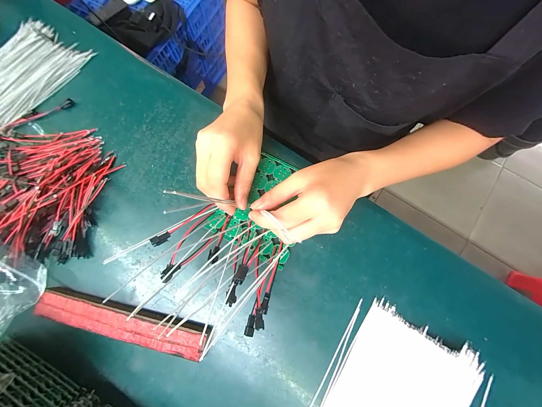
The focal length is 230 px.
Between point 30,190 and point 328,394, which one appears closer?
point 328,394

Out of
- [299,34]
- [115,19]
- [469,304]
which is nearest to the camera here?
[299,34]

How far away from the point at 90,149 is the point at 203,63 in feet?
2.835

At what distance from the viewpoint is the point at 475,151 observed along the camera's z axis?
294 mm

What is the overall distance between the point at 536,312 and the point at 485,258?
890 mm

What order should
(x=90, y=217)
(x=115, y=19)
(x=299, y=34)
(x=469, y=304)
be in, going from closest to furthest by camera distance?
1. (x=299, y=34)
2. (x=469, y=304)
3. (x=90, y=217)
4. (x=115, y=19)

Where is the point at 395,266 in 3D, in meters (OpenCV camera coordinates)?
(0.147, 0.075, 0.272)

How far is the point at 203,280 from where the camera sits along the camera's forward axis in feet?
0.916

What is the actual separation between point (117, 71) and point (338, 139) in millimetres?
354

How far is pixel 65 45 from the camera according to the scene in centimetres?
34.2

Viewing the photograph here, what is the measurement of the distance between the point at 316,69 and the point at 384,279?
10.10 inches

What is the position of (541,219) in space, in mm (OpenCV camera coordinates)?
(1153, 67, 982)

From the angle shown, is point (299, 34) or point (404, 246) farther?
point (404, 246)

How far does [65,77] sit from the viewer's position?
342 millimetres

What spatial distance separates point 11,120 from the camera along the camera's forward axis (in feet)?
1.049

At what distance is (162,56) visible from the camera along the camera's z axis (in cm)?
80.0

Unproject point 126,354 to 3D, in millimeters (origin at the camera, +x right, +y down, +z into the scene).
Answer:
(-164, 171, 262)

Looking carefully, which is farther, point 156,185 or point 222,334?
point 156,185

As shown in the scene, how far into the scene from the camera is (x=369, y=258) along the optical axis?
10.75 inches

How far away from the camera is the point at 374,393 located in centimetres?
24.3

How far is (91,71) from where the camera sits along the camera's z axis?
0.346m

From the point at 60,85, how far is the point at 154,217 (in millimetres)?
256

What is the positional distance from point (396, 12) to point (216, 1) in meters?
1.025
